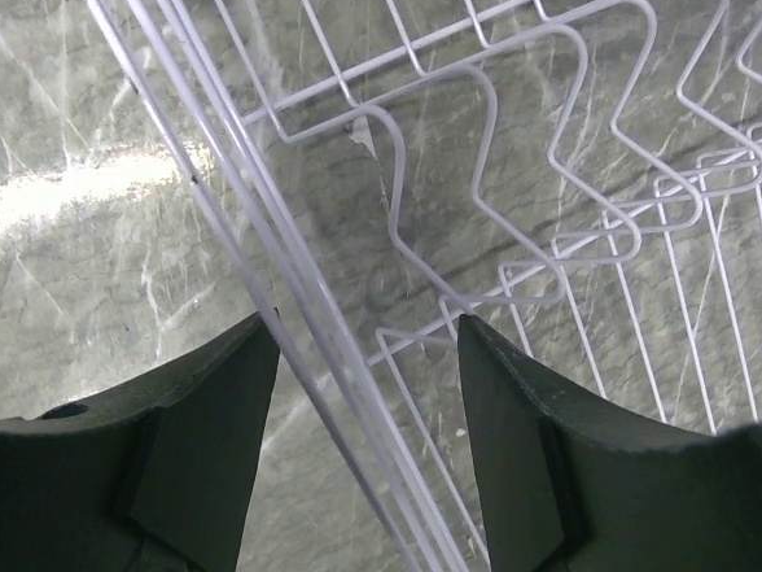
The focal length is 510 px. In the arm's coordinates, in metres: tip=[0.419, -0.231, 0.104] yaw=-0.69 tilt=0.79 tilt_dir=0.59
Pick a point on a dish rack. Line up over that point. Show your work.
Dish rack: at (665, 218)
Going straight down, the gripper lands at: (323, 277)
Error right in the image: about 0.187 m
Error up in the image: about 0.026 m
Image right, in the arm's axes = (cos(yaw), sin(yaw)) = (cos(-0.69), sin(-0.69)) = (0.771, -0.637)
Image up, in the arm's axes = (-sin(yaw), cos(yaw)) = (0.637, 0.771)
Move = error right * image right + error up * image up = 0.187 * (0.771, -0.637) + 0.026 * (0.637, 0.771) = (0.161, -0.099) m
Target = tip + move = (0.419, -0.231) + (0.161, -0.099) = (0.580, -0.330) m
Distance to move = sqrt(0.161^2 + (-0.099)^2) = 0.189 m
Lined up before moving (within 0.02 m)? 0.189 >= 0.02, so no
